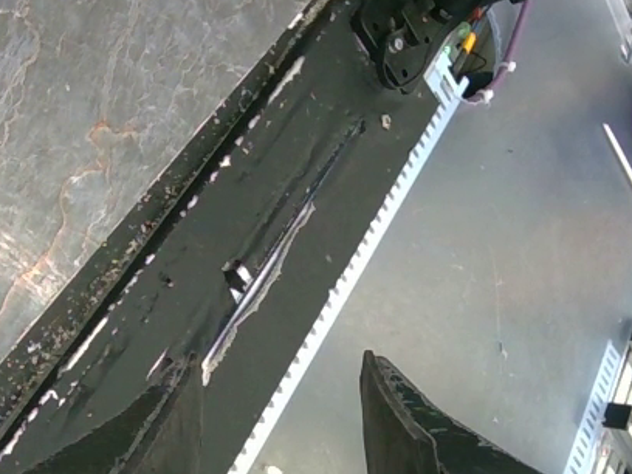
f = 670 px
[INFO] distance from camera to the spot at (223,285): 0.38 m
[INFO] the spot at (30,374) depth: 0.30 m
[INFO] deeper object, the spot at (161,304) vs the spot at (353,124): The spot at (353,124)
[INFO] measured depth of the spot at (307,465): 0.41 m
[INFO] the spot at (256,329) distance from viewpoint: 0.39 m
